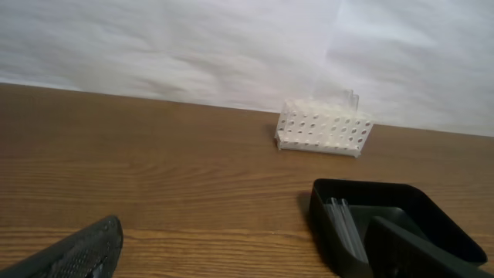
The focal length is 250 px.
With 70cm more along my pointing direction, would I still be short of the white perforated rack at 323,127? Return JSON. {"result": false}
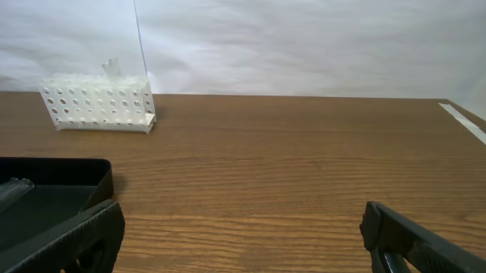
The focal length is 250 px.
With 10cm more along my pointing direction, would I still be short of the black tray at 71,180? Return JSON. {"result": true}
